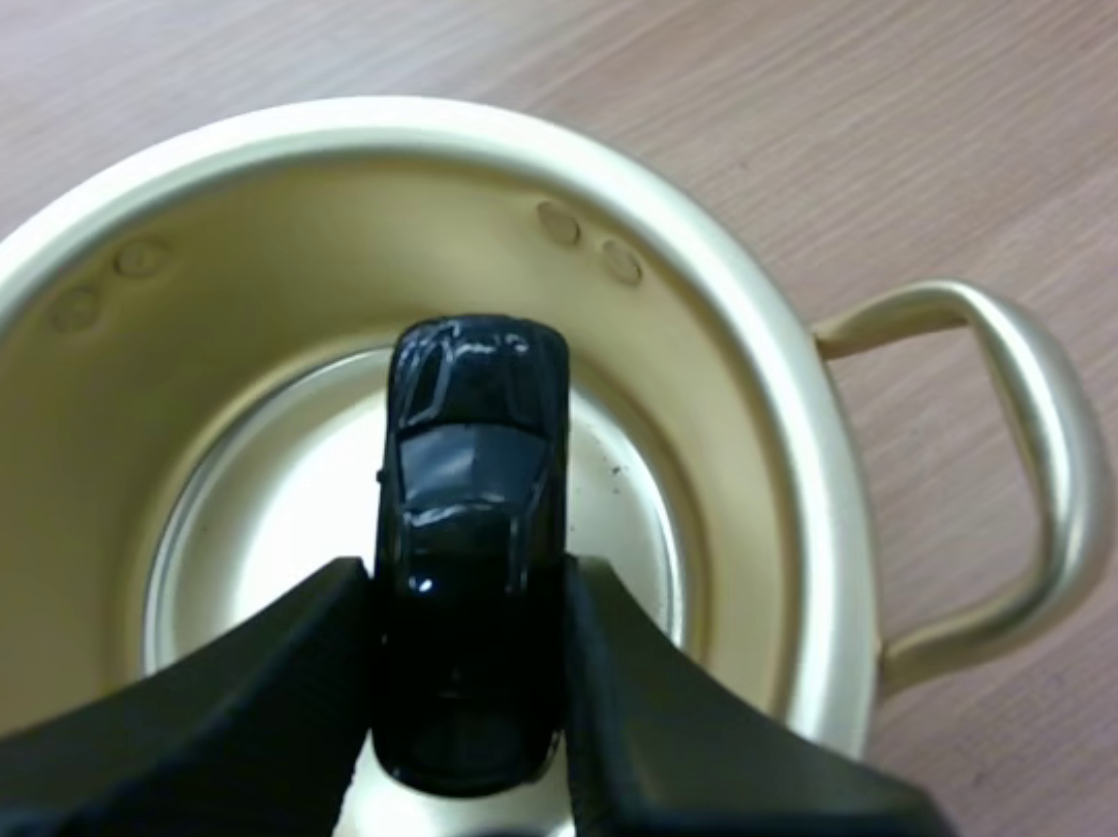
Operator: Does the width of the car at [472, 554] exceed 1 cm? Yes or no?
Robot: yes
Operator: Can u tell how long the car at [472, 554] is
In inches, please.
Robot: 3 in
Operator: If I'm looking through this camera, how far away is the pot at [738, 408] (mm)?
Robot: 127 mm
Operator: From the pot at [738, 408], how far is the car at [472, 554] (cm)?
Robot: 5 cm
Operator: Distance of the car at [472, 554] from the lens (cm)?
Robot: 11 cm
